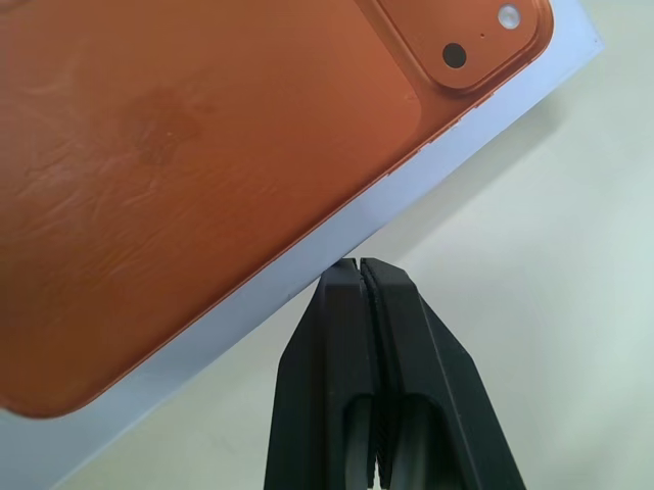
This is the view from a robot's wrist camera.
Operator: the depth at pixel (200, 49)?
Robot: Looks like 9.1cm.
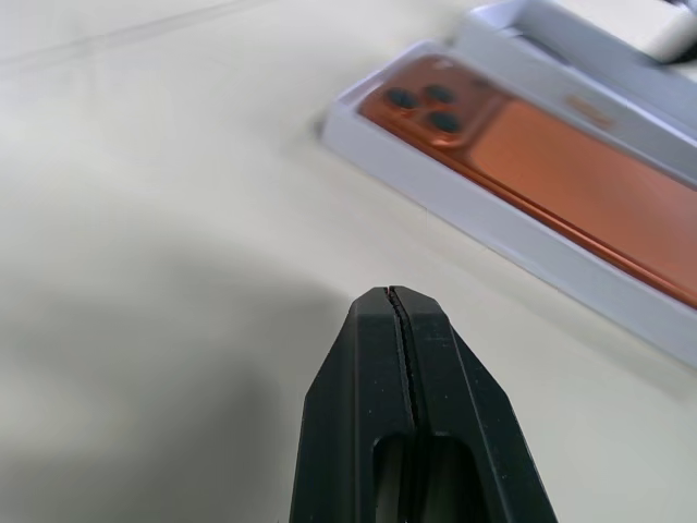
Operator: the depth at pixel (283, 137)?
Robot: Looks like 17.5cm.
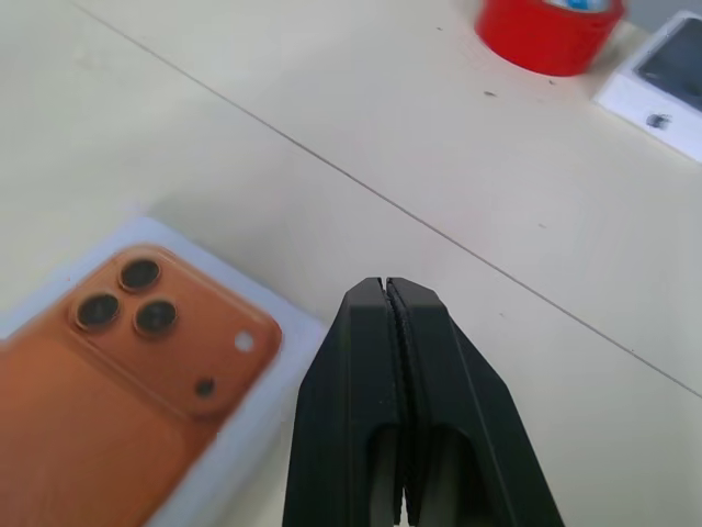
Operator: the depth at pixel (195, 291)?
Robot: Looks like 15.8cm.
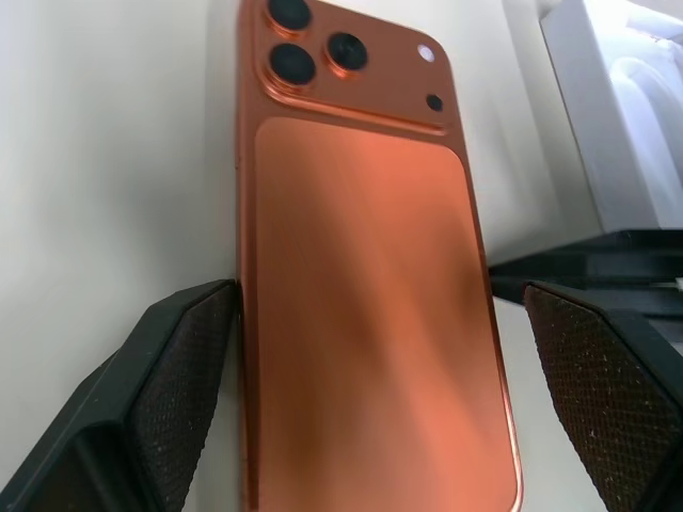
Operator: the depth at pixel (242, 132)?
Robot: Looks like 10.0cm.
